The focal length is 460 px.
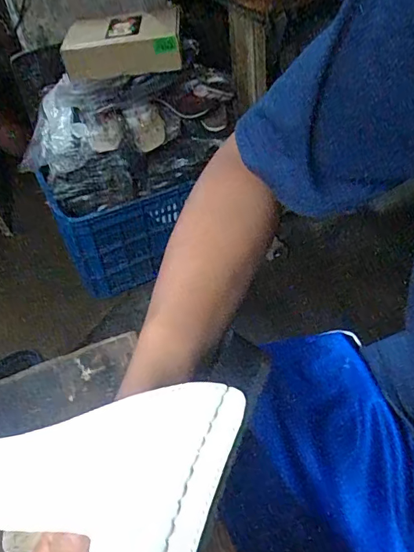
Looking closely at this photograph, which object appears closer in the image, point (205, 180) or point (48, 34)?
point (205, 180)

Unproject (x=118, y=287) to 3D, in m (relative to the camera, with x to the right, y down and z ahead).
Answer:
(-0.263, 0.034, 1.358)

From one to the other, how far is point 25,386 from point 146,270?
1.018 meters

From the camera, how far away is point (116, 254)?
50.61 inches

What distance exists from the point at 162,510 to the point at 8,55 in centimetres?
123.8

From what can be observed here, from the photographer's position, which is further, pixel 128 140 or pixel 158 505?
pixel 128 140

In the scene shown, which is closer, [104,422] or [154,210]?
[104,422]

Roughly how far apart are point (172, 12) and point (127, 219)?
19.24 inches

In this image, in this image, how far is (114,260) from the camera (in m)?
1.294

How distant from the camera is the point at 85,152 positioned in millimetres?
1092

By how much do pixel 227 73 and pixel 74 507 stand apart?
1.119 metres

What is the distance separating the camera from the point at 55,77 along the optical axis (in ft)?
3.876

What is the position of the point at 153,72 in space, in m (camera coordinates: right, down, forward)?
(-0.123, -0.463, 1.060)

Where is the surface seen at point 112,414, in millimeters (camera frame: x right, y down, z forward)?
(-43, 63, 205)

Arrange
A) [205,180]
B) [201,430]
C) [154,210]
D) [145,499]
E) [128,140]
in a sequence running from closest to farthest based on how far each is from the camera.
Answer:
[145,499]
[201,430]
[205,180]
[128,140]
[154,210]

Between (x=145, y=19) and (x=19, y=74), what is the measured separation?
1.194ft

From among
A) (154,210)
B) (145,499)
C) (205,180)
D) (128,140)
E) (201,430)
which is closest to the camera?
(145,499)

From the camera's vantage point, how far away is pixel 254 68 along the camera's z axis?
106.1 cm

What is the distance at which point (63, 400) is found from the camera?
0.334m

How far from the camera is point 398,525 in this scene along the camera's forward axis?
0.358 m

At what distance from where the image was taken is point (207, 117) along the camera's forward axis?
1.138 m

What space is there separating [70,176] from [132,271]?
33.5 centimetres

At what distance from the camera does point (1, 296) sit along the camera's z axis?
4.568 ft
